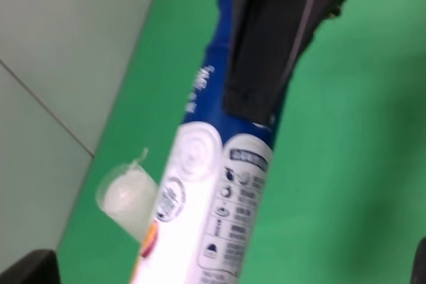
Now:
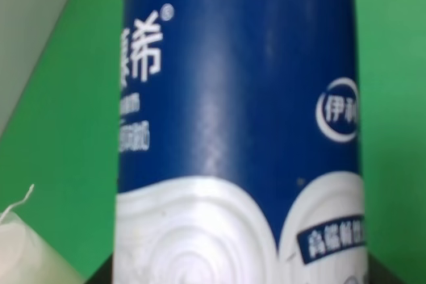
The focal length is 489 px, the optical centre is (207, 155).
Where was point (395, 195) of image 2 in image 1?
[419, 161]
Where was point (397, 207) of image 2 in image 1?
[419, 169]
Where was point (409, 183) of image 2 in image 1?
out of view
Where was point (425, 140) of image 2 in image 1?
out of view
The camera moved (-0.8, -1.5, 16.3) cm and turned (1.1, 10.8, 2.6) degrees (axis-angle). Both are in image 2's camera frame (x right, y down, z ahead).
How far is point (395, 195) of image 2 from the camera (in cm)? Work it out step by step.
Same point in image 1: (419, 161)
Lens distortion: small
Without the rotation = (419, 161) rotated by (-1.1, -10.8, -2.6) degrees = (317, 163)
Shift in x = 317 - 395 = -78 px
Pixels from centre = 317 - 207 = 110 px
Depth = (focal length * move right - pixels from centre * move ahead) / shift = (489 * (-0.8) - 110 * 16.3) / (-78) = (-391.2 - 1793) / (-78) = -2184.2 / (-78) = 28.0 cm
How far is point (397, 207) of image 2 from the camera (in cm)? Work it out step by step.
Same point in image 1: (419, 169)
Lens distortion: small
Without the rotation = (419, 169) rotated by (-1.1, -10.8, -2.6) degrees = (317, 170)
Shift in x = 317 - 397 = -80 px
Pixels from centre = 317 - 207 = 110 px
Depth = (focal length * move right - pixels from centre * move ahead) / shift = (489 * (-0.8) - 110 * 16.3) / (-80) = (-391.2 - 1793) / (-80) = -2184.2 / (-80) = 27.3 cm
